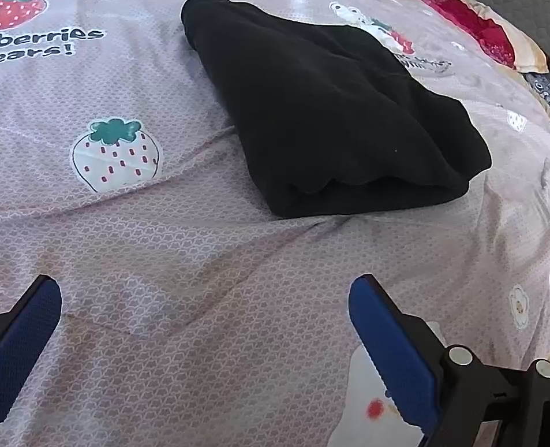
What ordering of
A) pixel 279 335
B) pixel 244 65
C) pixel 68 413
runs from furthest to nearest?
1. pixel 244 65
2. pixel 279 335
3. pixel 68 413

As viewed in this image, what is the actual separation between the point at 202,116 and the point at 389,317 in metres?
0.21

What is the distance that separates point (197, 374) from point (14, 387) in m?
0.09

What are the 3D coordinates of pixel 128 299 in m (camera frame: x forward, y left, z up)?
(0.146, 0.063, -0.035)

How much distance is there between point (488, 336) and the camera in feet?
0.68

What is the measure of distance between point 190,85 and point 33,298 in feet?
0.78

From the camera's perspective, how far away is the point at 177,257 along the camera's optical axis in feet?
0.55

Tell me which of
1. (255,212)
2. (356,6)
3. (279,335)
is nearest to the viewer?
(279,335)

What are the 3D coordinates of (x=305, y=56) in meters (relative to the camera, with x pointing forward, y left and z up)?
(0.246, -0.026, 0.123)

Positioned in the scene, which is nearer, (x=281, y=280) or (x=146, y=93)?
(x=281, y=280)

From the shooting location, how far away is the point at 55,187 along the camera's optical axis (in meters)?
0.17

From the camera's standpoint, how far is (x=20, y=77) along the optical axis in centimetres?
20.9

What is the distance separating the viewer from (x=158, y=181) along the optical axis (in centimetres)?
19.5

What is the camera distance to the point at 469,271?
0.770ft

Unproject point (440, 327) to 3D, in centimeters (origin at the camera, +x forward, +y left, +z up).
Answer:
(19.6, -10.3, -6.5)

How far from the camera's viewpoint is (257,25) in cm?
27.3

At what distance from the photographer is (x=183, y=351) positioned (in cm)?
14.4

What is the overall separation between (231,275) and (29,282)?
97 millimetres

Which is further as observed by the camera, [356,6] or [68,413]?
[356,6]

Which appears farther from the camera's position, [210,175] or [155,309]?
[210,175]

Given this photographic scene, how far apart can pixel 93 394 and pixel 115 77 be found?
0.770 feet

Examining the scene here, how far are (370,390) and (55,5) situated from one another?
45.1 cm

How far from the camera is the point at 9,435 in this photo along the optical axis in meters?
0.09
